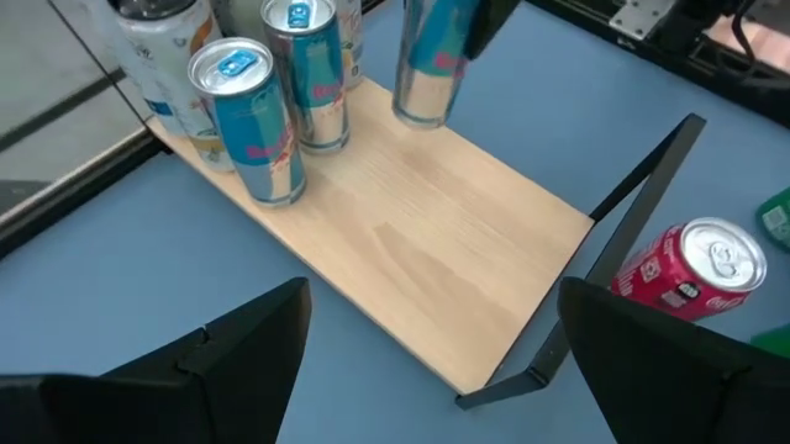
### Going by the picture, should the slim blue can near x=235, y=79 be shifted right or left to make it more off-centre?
Left.

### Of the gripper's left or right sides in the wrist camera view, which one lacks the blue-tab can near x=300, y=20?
Right.

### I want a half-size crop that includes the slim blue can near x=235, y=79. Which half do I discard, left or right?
Right.

